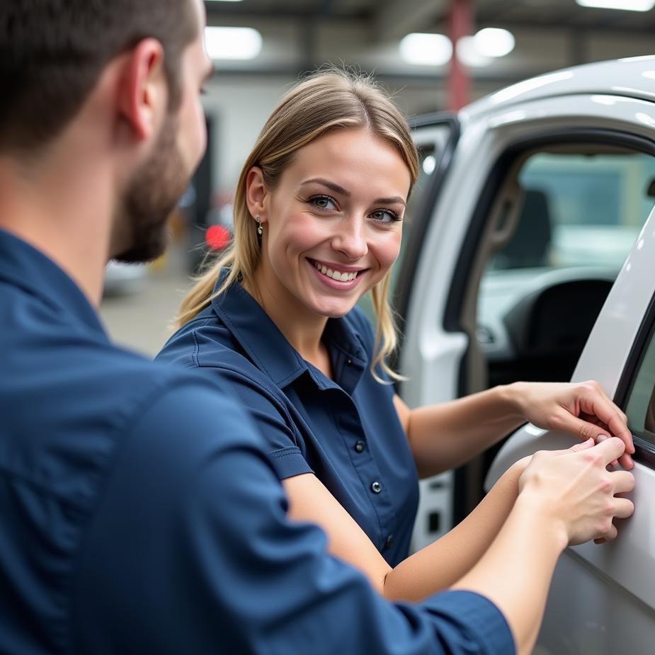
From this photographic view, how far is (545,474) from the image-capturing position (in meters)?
1.17

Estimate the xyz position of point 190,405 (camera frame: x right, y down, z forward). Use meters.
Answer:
(-0.13, 0.08, 0.76)

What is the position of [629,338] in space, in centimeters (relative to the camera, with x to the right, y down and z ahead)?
(52, 2, 139)

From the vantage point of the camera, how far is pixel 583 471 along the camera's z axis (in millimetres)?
1189

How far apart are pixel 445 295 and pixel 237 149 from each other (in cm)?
1329

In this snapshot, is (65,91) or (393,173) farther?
(393,173)

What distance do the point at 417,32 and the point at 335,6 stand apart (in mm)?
1495

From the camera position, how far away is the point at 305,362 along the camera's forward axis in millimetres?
1545

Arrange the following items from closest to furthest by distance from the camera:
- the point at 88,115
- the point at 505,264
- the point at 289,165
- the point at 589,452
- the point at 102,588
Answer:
the point at 102,588
the point at 88,115
the point at 589,452
the point at 289,165
the point at 505,264

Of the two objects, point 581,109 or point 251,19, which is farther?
point 251,19

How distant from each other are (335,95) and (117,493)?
1.06 metres

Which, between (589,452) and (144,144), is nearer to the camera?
(144,144)

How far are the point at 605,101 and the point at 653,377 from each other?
0.57m

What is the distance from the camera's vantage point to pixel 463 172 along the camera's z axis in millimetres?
2321

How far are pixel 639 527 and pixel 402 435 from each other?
0.68 metres

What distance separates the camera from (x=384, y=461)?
1.69 m

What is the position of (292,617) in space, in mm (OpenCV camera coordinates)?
(-33, 275, 750)

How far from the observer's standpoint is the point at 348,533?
4.22ft

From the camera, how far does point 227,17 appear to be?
13.8 meters

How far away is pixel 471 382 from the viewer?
2.48 meters

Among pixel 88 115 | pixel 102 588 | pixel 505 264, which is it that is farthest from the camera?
pixel 505 264

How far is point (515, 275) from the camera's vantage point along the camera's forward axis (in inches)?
157

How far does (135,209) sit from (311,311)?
2.50ft
